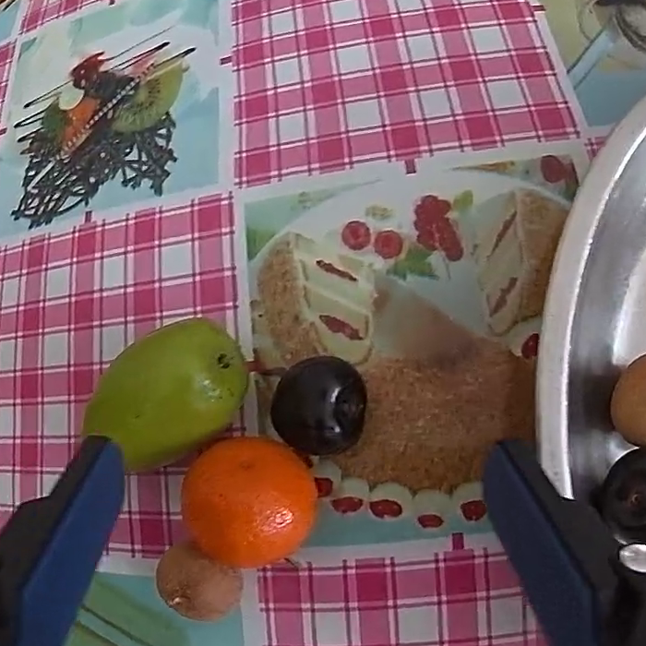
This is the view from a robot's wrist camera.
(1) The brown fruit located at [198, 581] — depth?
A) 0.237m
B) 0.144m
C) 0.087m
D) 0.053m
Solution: B) 0.144m
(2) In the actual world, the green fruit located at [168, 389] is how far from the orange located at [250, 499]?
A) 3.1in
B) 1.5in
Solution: B) 1.5in
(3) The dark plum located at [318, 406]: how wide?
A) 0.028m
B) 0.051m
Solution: A) 0.028m
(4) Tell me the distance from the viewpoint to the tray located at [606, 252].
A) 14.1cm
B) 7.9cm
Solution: A) 14.1cm
